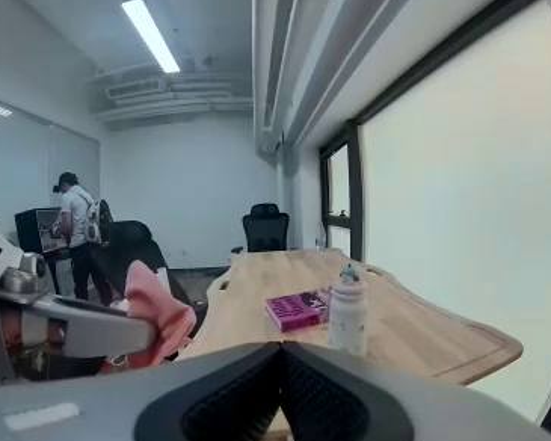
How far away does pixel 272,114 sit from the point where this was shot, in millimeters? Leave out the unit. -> 2312
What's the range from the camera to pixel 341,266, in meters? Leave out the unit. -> 1.120
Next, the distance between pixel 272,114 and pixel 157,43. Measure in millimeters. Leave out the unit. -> 1423
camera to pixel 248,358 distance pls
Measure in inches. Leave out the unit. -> 3.5
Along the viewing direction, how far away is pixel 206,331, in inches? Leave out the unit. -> 22.1
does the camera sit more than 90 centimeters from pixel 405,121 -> yes
